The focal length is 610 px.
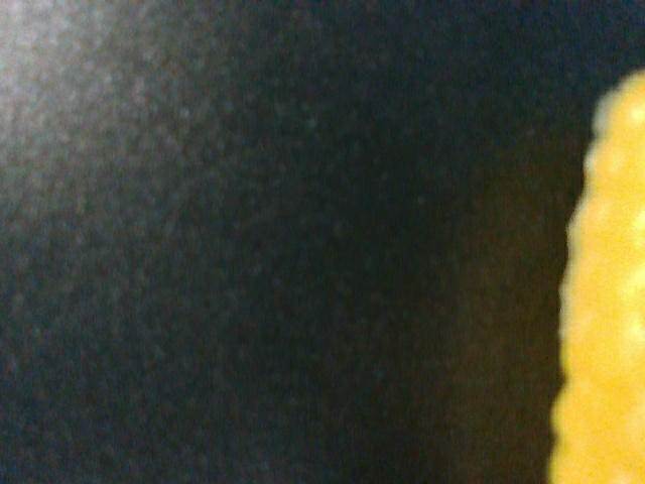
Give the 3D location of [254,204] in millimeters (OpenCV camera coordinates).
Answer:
(-6, -4, 56)

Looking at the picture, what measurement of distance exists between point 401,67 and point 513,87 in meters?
0.010

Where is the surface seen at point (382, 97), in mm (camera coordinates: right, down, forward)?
(5, -13, 56)

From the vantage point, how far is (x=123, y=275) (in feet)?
0.186

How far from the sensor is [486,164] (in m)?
0.056

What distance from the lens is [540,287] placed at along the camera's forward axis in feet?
0.184

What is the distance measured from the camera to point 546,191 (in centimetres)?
5.6

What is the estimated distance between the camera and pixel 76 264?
0.057 meters

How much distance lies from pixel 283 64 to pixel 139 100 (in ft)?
0.045

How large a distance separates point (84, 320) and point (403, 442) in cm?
3.1

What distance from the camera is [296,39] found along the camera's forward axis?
0.184ft

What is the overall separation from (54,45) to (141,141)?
0.012 metres

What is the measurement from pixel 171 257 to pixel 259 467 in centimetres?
2.1

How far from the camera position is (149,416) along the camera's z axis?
5.7 cm

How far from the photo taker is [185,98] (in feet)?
0.185

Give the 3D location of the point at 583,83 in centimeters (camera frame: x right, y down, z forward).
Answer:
(2.3, -1.4, 5.6)

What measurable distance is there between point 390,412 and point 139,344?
2.4 centimetres

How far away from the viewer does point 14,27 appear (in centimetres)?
5.7
